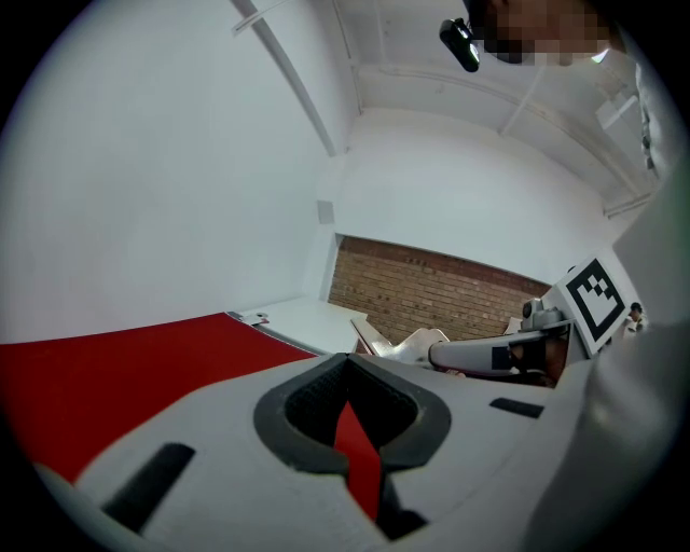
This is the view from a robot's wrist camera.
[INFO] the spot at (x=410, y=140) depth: 1.39 m
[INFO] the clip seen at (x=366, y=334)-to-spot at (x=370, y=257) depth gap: 1.45 m
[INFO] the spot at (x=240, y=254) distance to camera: 0.76 m
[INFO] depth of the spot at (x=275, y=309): 0.97 m
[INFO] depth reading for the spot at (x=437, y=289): 1.46 m
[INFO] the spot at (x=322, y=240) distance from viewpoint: 1.51 m
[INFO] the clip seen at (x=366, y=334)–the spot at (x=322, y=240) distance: 1.41 m
